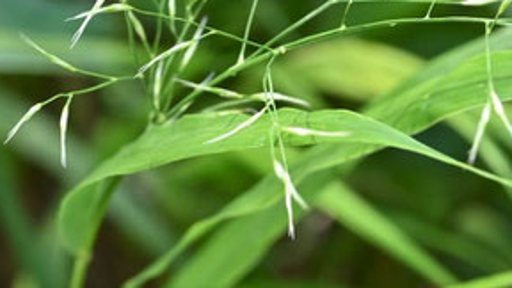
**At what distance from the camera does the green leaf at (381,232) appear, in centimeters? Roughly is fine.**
approx. 37 centimeters

